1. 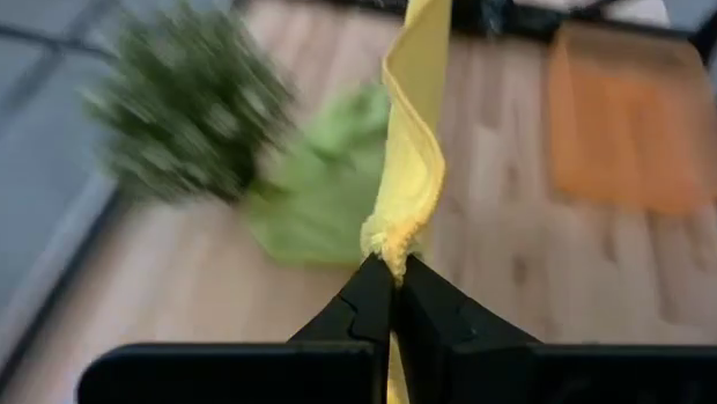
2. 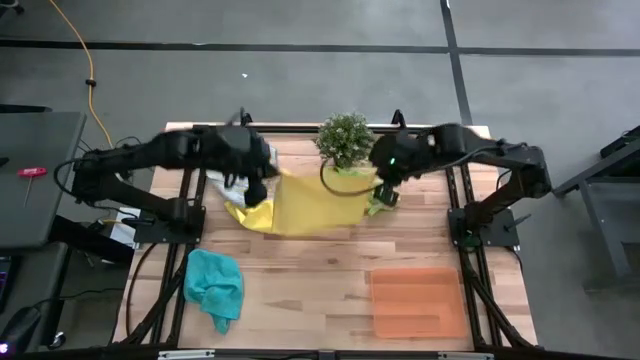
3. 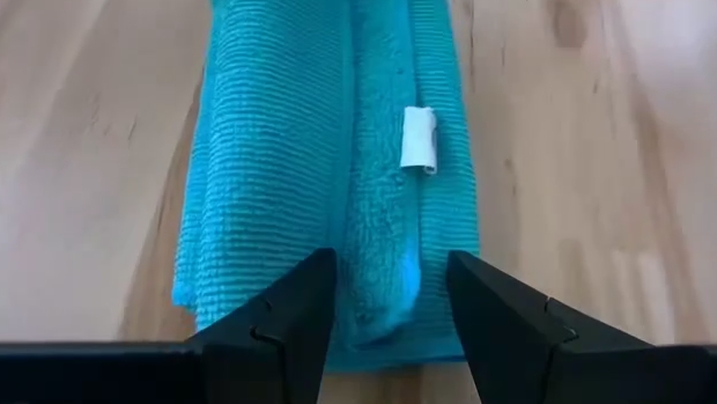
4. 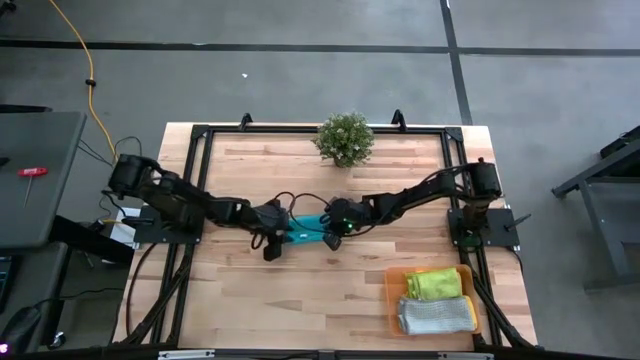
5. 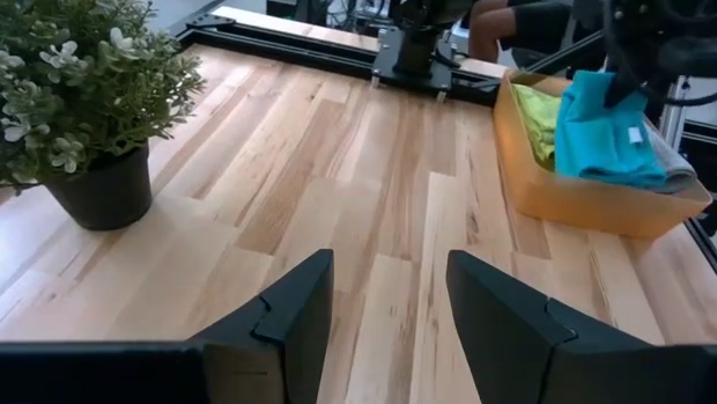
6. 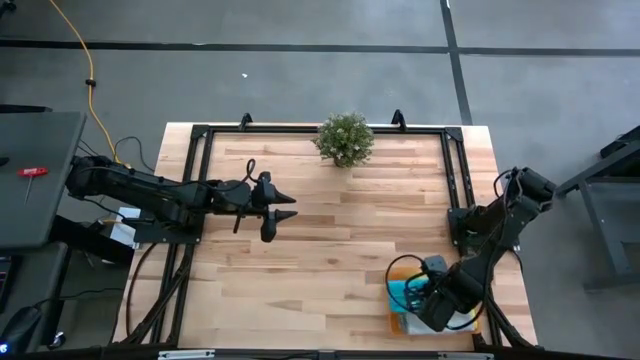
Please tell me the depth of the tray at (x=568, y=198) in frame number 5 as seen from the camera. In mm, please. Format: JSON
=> {"estimate_mm": 396}
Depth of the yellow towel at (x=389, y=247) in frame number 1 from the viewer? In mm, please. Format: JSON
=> {"estimate_mm": 101}
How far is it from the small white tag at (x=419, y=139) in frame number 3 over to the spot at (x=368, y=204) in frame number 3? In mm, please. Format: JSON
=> {"estimate_mm": 25}
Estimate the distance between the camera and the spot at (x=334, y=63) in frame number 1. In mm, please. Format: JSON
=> {"estimate_mm": 574}
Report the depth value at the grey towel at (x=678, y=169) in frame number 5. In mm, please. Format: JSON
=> {"estimate_mm": 406}
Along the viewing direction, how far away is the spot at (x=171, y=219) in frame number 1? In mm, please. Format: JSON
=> {"estimate_mm": 440}
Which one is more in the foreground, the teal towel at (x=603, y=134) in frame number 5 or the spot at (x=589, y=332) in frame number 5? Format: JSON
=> {"estimate": "spot at (x=589, y=332) in frame number 5"}
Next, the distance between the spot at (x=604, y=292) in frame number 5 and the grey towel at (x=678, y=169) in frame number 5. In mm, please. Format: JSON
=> {"estimate_mm": 174}
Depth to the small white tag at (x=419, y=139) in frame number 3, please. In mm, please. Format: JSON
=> {"estimate_mm": 111}
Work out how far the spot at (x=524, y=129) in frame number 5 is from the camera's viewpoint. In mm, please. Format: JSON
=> {"estimate_mm": 437}
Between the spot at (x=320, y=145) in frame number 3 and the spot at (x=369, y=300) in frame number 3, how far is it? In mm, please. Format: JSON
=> {"estimate_mm": 46}
